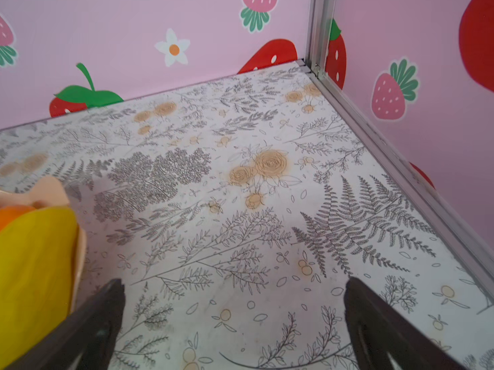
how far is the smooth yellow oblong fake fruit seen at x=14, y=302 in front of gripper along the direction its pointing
2.1 centimeters.
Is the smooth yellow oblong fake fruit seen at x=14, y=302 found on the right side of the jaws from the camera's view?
No.
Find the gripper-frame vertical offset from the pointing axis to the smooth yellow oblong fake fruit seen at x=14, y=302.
3.6 centimeters down.
